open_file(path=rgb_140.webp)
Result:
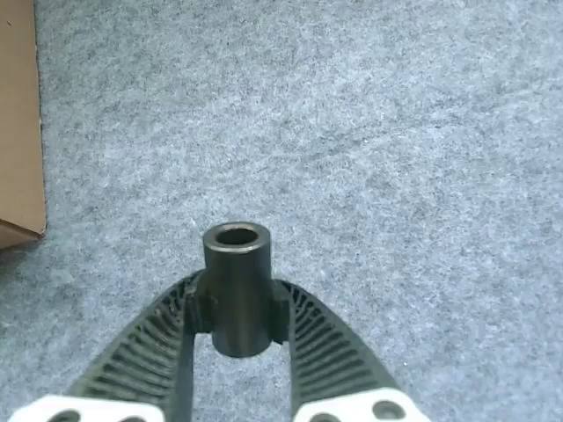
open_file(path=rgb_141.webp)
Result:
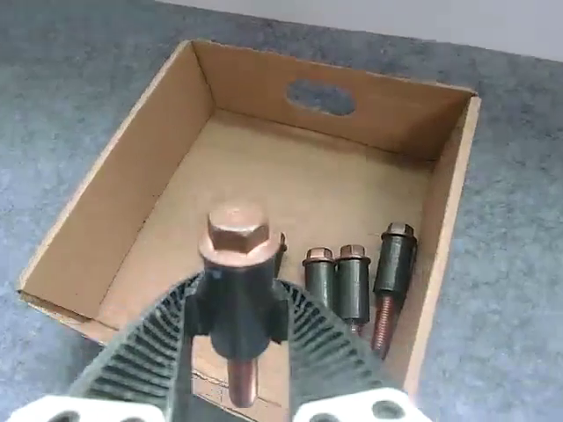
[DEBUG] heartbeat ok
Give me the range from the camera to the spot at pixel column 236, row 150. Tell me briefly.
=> Maybe 12in.
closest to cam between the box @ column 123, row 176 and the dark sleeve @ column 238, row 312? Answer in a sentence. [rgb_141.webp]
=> I'd say the dark sleeve.
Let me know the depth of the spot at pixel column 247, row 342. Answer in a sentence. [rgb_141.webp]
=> The spot at pixel column 247, row 342 sits about 4in away.
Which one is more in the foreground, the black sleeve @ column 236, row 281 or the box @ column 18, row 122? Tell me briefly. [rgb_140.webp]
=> Looks like the black sleeve.
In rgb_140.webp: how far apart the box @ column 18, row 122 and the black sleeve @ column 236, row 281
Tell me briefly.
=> Somewhere around 6in.
